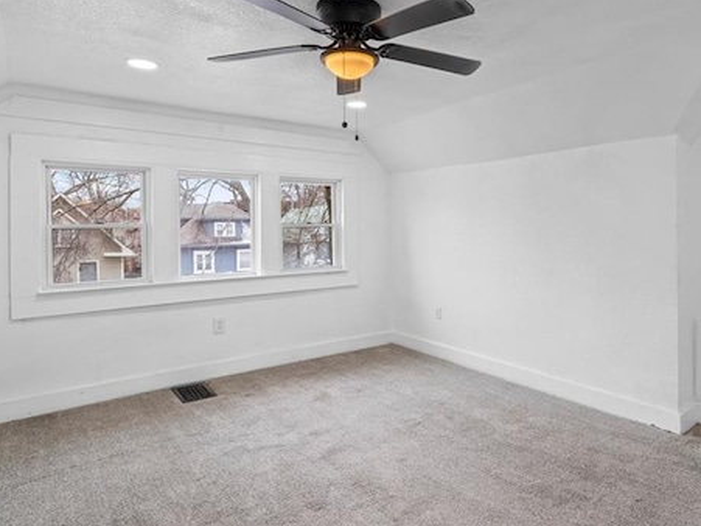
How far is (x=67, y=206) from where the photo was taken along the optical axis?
3.68 m

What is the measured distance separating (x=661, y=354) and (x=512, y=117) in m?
1.97

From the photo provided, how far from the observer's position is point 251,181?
451cm

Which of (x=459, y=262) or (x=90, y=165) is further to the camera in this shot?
(x=459, y=262)

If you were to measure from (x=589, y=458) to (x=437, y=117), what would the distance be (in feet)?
9.06

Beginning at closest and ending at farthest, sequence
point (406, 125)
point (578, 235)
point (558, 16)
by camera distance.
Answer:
point (558, 16), point (578, 235), point (406, 125)

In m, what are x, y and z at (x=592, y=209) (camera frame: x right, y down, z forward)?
(1.82, -0.40, 3.52)

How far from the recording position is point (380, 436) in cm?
310

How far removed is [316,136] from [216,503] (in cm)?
344

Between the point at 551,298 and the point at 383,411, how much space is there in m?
1.64

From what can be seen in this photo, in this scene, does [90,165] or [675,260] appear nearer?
[675,260]

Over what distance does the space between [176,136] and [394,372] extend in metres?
2.81

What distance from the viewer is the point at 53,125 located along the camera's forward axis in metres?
3.45

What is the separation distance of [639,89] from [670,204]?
0.78m

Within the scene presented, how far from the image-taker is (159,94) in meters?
3.51

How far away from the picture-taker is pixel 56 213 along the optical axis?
3.63 meters

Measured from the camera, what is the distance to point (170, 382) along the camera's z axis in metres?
4.01

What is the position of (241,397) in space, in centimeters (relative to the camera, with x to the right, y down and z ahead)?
(-86, 106, 379)

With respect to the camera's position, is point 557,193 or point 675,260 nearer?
point 675,260

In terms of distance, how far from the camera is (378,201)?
530 centimetres

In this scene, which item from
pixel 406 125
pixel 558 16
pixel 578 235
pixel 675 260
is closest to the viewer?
pixel 558 16

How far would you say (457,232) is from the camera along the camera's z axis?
4595 mm

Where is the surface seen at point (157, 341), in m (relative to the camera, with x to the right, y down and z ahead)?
(-1.60, 0.65, 3.97)
